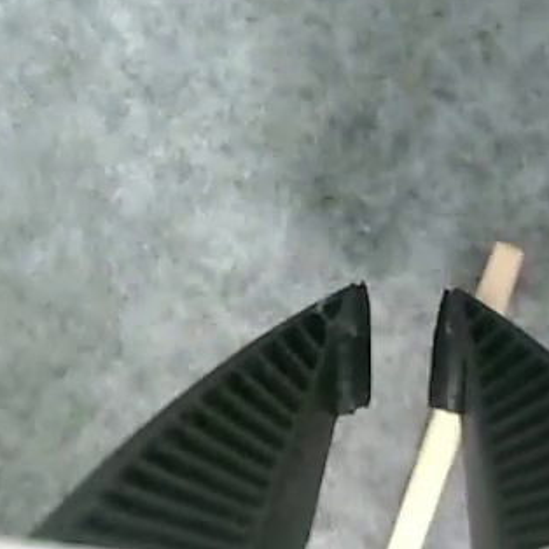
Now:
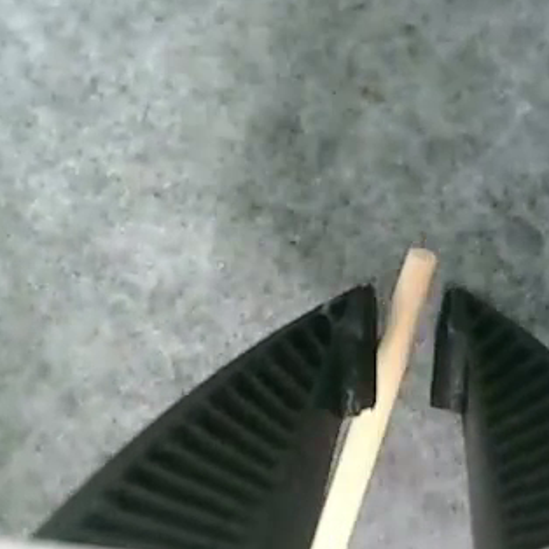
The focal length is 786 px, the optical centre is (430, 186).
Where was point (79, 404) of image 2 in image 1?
[149, 382]
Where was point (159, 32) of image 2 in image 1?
[251, 32]
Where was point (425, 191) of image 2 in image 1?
[491, 187]
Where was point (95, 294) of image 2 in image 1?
[172, 276]
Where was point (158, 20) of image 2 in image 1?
[250, 20]
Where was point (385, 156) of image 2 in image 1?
[455, 153]
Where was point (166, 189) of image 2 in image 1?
[247, 179]
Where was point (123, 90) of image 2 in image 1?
[213, 84]
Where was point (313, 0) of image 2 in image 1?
[395, 7]
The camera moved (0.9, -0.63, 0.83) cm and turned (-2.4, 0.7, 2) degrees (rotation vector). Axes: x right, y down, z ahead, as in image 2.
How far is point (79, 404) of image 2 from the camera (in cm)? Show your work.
In image 1: (149, 382)
Lens distortion: small
Corrected for the turn = (149, 382) rotated by (2.4, -0.7, -2) degrees = (147, 358)
Shift in x = 147 - 79 = 68 px
Pixels from centre = 147 - 430 = -283 px
Depth = (focal length × move right - pixels from centre × move ahead) / shift = (786 × 0.9 - (-283) × 0.83) / 68 = (707.4 - (-234.89)) / 68 = 942.29 / 68 = 13.9 cm
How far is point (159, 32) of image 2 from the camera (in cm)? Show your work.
In image 1: (251, 32)
Lens distortion: small
Corrected for the turn = (251, 32) rotated by (2.4, -0.7, -2) degrees = (233, 4)
Shift in x = 233 - 159 = 74 px
Pixels from centre = 233 - 430 = -197 px
Depth = (focal length × move right - pixels from centre × move ahead) / shift = (786 × 0.9 - (-197) × 0.83) / 74 = (707.4 - (-163.51)) / 74 = 870.91 / 74 = 11.8 cm
